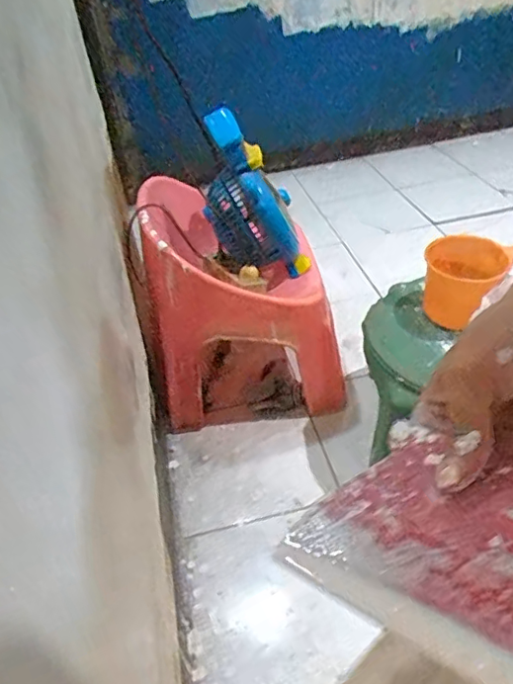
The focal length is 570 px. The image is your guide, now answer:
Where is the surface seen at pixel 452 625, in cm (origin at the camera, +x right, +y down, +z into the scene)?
(7.8, 11.3, 22.8)

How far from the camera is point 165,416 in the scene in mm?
1192

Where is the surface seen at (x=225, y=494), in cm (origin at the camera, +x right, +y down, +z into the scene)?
(-5.7, 28.2, 105.2)

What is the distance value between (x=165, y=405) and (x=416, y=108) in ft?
5.036

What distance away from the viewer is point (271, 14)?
6.248 ft

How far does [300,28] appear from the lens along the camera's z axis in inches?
74.35

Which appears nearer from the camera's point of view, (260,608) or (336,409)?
(260,608)

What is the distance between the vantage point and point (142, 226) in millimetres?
995

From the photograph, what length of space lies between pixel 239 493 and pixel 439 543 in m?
0.824

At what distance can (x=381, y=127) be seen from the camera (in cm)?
209.4

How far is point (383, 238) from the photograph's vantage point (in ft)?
5.629

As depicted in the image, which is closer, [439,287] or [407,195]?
[439,287]

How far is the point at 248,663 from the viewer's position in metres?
0.828

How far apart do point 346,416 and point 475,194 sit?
107.8 centimetres

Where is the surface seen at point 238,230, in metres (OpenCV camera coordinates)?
(-0.034, -0.210, 1.075)

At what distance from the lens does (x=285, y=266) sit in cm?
113.8

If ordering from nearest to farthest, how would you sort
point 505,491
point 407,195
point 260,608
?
point 505,491
point 260,608
point 407,195

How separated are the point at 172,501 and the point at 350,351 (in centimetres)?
57.6

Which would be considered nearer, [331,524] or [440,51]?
[331,524]

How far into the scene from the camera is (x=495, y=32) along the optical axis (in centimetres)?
200.0

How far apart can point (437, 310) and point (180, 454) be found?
558mm

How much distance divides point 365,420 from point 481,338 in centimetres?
89.8

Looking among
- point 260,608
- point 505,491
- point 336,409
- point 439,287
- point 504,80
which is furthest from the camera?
point 504,80
